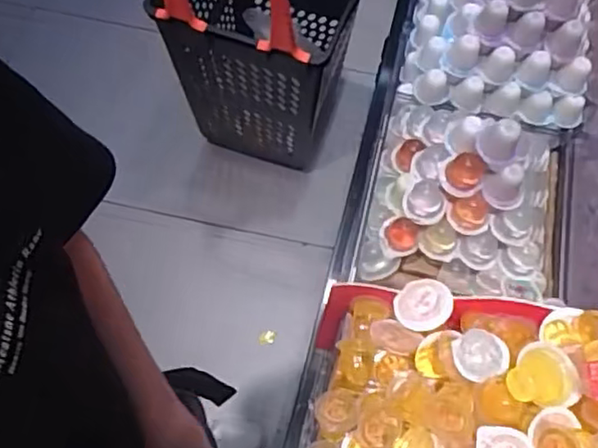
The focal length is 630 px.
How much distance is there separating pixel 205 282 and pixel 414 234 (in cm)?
106.9

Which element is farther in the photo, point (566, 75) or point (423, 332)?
point (566, 75)

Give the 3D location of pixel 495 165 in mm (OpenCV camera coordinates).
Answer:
(208, -63, 660)

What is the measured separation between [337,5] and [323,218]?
57.2 cm

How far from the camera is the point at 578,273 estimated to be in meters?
0.785

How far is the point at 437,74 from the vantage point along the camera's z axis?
0.804 metres

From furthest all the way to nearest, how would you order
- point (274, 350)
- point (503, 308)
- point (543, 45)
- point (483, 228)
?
point (274, 350) → point (543, 45) → point (483, 228) → point (503, 308)

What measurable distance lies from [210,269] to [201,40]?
2.163 feet

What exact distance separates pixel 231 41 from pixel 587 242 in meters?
0.789

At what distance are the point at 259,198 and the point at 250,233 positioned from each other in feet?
0.351

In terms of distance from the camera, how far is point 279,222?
5.765 feet

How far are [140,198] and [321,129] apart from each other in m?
0.554

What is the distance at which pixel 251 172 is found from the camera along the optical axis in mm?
1815

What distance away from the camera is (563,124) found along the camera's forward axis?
83.5 centimetres

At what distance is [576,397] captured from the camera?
528mm

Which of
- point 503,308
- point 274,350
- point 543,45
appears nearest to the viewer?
point 503,308

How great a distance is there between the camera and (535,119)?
83.8 cm

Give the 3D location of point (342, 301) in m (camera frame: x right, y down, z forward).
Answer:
(0.049, 0.086, 0.708)

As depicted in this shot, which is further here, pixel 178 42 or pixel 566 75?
pixel 178 42

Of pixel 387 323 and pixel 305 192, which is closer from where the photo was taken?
pixel 387 323

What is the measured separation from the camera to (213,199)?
1.810 metres

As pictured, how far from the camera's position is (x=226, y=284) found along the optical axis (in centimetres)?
171.5

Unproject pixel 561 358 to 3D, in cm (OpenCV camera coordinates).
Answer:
(22.4, 11.4, 53.9)
